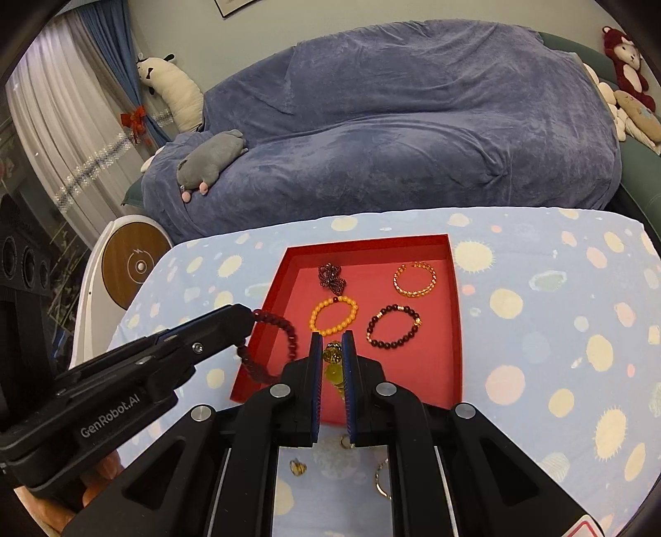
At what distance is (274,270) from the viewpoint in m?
0.446

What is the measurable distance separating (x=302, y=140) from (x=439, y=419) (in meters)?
1.211

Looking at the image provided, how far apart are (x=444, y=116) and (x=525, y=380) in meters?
0.995

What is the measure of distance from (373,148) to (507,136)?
1.570 feet

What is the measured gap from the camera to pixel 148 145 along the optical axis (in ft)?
4.018

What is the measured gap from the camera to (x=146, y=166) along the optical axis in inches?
41.74

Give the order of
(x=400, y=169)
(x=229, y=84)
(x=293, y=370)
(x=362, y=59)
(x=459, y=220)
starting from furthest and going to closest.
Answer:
(x=229, y=84), (x=362, y=59), (x=400, y=169), (x=459, y=220), (x=293, y=370)

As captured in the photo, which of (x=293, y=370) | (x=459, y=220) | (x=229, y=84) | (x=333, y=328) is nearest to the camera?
(x=293, y=370)

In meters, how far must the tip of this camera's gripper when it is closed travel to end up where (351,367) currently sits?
0.037

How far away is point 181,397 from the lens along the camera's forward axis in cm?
32.1

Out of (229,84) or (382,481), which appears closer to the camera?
(382,481)

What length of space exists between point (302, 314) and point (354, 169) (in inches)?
24.29

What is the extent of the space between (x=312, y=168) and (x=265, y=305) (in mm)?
672

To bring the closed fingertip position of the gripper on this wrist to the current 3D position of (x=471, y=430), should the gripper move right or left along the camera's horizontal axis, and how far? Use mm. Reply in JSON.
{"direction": "right", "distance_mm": 39}

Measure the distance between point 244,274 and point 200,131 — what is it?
149.8 centimetres

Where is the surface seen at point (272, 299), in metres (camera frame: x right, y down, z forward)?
(-0.082, 0.030, 0.347)

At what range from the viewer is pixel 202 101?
128.0cm

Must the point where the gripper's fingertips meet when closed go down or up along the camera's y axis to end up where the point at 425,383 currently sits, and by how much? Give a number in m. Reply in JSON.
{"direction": "down", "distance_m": 0.076}

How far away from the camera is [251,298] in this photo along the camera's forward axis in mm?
419

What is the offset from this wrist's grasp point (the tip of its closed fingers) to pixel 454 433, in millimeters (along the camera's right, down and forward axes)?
(35, 9, -71)

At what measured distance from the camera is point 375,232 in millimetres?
429

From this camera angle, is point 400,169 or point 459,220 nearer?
point 459,220

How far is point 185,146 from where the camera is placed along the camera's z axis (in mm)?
1160

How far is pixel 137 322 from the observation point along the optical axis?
492 millimetres

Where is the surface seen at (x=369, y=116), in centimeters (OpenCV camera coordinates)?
(16.3, -70.9, 95.8)

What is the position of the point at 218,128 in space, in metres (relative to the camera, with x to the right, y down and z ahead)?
(-0.710, -0.939, 1.298)

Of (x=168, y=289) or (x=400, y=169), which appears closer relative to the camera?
(x=168, y=289)
